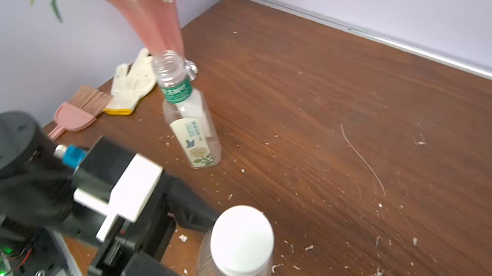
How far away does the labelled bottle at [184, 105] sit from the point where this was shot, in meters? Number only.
0.383
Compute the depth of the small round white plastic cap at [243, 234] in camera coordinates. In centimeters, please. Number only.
15.9
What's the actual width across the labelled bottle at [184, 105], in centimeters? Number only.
6.5
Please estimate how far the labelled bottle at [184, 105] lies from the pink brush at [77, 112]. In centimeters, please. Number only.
37.4
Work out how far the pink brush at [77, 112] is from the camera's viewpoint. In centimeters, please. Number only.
62.2
